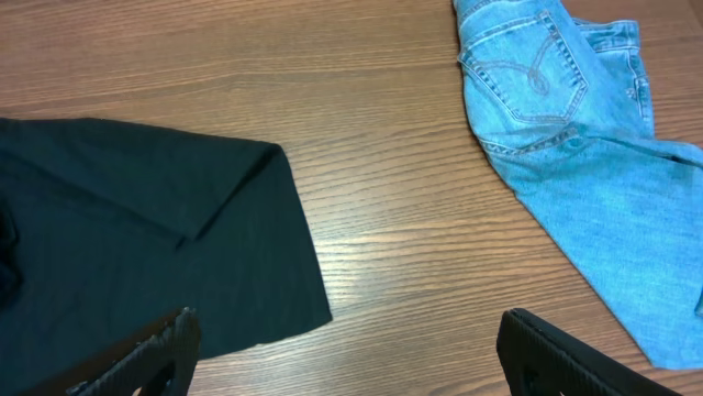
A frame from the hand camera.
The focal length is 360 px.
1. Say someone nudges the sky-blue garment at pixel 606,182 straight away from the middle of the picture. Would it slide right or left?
right
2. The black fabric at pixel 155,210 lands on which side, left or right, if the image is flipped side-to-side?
right
